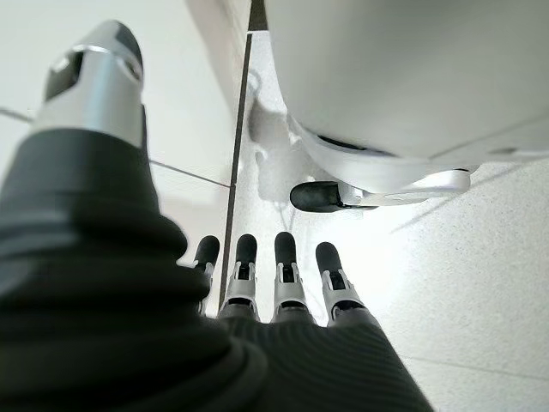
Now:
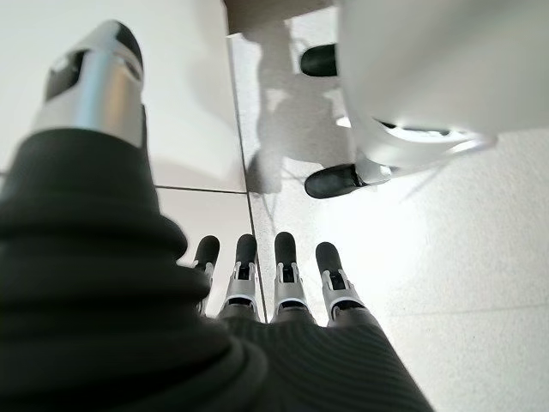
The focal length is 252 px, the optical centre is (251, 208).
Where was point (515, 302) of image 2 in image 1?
[471, 361]
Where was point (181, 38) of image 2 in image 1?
[189, 15]
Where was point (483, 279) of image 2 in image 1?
[444, 330]
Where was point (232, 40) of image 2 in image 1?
[251, 38]
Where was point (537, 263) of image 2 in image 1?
[503, 328]
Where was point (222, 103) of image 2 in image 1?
[222, 92]
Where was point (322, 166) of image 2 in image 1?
[308, 179]
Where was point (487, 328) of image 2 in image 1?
[437, 381]
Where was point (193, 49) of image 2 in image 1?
[201, 30]
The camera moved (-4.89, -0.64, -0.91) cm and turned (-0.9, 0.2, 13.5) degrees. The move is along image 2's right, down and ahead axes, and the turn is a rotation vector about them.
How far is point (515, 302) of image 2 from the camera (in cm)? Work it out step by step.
Match in image 1: (471, 361)
Lens distortion: too large to triangulate
Estimated depth ~ 50.5 cm
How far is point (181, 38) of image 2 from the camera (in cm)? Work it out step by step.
Match in image 1: (189, 15)
Lens distortion: small
Without the rotation = (189, 15) rotated by (0.9, -0.2, -13.5) degrees = (143, 29)
Parallax in x = 143 - 181 = -38 px
Pixels from centre = 143 - 251 = -108 px
Depth = (focal length * move right - pixels from centre * move ahead) / parallax = (252 * (-4.89) - (-108) * (-0.91)) / (-38) = (-1232.28 - 98.28) / (-38) = -1330.56 / (-38) = 35.0 cm
